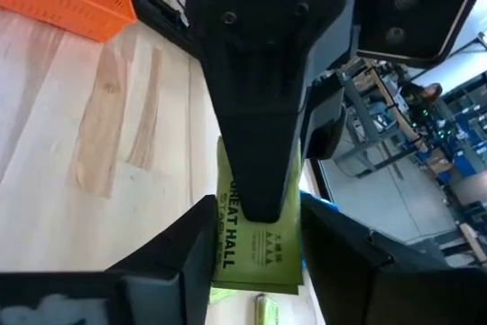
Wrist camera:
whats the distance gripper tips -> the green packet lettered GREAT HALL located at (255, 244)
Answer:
1.9 cm
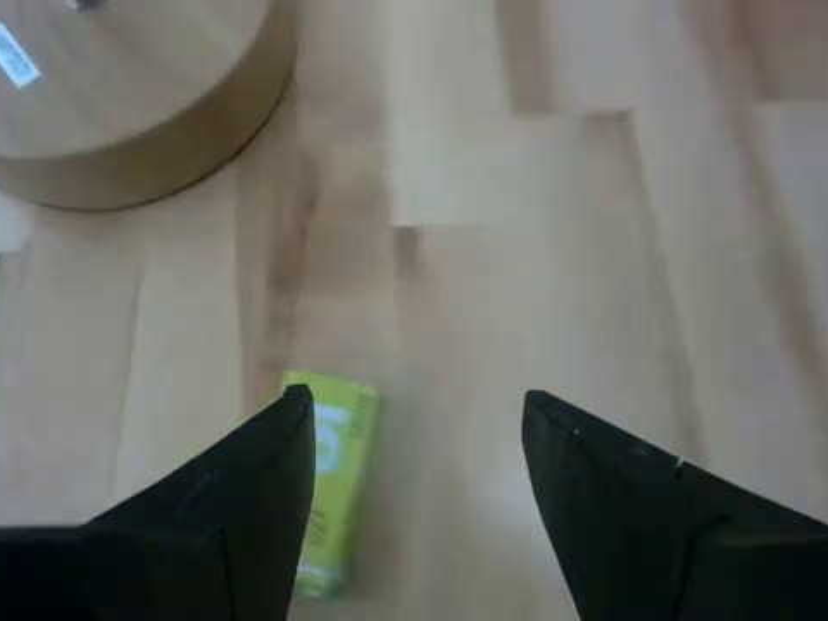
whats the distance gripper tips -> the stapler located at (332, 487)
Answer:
6.8 cm
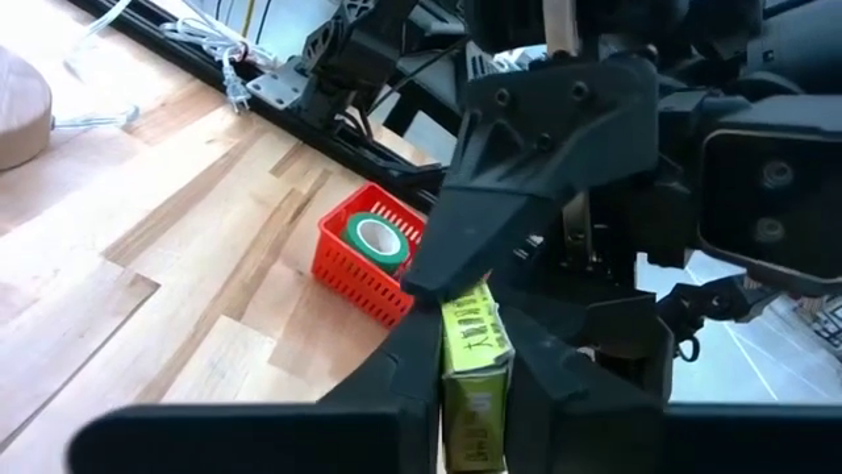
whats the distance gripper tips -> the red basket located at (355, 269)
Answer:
26.8 cm
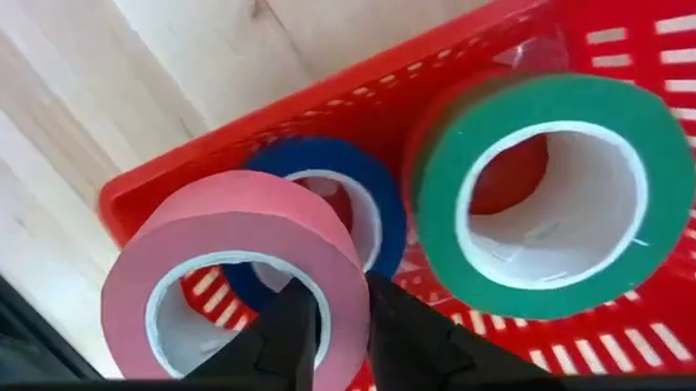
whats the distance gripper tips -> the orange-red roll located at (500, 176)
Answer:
7.8 cm
